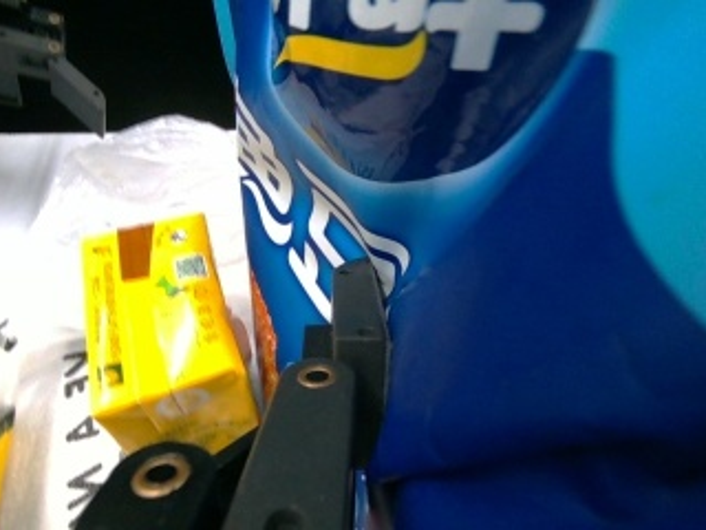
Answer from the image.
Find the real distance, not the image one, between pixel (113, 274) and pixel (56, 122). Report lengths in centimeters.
29.6 cm

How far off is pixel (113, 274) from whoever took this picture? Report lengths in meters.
0.145 m

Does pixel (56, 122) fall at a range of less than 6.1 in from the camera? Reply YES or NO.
NO

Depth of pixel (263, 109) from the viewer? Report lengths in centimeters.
11.8 cm

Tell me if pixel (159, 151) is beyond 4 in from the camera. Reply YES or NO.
YES

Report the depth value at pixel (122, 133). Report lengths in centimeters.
21.2 cm

